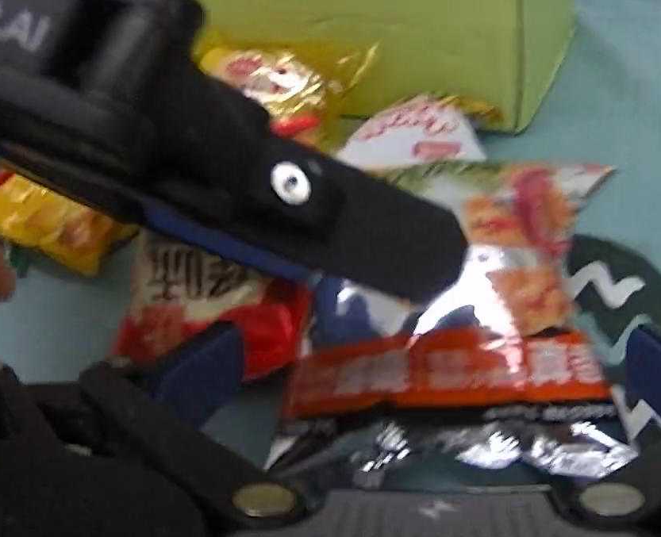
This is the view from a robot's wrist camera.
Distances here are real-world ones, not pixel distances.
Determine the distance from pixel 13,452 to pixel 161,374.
0.037 metres

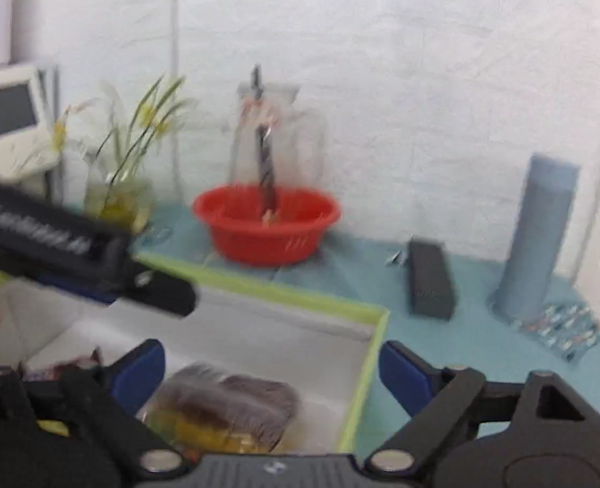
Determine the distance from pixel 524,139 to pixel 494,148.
0.048 metres

